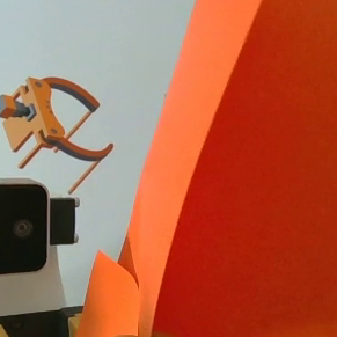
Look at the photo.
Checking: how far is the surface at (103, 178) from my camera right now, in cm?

70.8 centimetres

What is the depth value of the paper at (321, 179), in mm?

119 millimetres

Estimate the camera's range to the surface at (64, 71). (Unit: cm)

67.9 centimetres

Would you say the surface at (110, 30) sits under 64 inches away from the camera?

yes

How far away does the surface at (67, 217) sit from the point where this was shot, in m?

0.217 metres

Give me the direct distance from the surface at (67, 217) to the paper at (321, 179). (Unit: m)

0.133 metres

